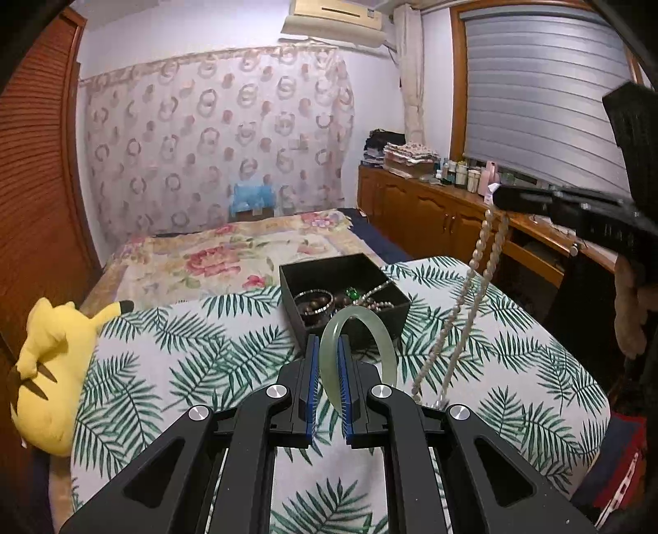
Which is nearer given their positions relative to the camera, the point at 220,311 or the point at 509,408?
the point at 509,408

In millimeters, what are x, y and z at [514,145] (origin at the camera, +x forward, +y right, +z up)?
(1174, 1245, 903)

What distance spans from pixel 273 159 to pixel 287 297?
1.905m

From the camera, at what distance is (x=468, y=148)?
5.063 feet

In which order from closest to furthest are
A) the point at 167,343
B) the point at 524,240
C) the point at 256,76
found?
the point at 167,343 < the point at 524,240 < the point at 256,76

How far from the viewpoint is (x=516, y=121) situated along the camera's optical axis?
1.091 m

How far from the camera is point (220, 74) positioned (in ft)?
4.334

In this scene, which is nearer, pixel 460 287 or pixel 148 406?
pixel 148 406

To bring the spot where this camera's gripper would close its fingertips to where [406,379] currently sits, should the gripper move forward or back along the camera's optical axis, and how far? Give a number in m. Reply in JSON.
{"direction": "forward", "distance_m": 0.125}

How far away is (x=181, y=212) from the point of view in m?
1.759

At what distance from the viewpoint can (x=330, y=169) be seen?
200.9 centimetres

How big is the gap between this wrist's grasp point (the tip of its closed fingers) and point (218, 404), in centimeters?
16.9

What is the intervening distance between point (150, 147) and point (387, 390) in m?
2.175

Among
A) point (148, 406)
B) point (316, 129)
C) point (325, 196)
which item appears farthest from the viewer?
point (325, 196)

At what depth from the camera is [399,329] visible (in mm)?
300

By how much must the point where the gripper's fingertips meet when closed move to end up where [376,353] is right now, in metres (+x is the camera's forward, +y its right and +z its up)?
(0.159, 0.056, -0.053)

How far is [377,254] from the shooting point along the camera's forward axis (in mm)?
1135

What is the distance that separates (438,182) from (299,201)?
1.161 meters

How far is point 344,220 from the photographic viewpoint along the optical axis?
1.458 m

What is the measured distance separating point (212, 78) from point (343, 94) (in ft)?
3.599

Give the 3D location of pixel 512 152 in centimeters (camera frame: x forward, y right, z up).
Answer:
(121.4, 123.7, 85.9)

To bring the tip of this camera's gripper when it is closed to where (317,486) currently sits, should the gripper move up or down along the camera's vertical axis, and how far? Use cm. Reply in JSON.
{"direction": "down", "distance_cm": 13.7}

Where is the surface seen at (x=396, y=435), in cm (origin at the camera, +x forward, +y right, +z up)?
(6.0, 1.9, -4.4)

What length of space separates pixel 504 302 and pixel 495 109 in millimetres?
1734

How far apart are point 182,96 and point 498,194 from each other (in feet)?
7.023

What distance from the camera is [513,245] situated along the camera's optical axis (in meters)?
1.008
